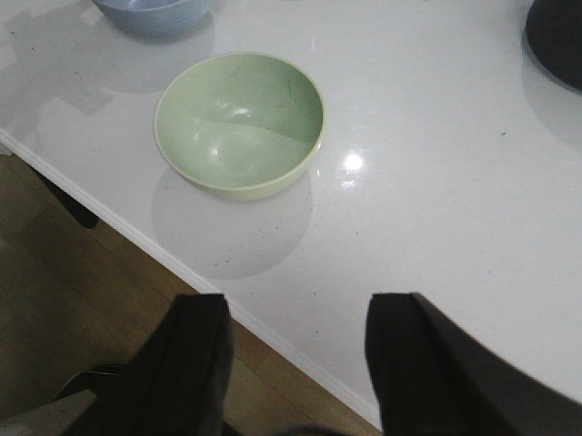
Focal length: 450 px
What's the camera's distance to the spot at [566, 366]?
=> It's 12.6 inches away.
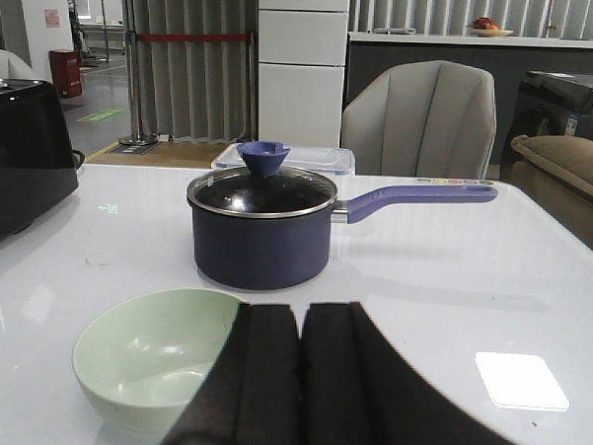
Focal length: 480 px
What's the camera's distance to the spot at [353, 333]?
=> It's 4.0 inches away.
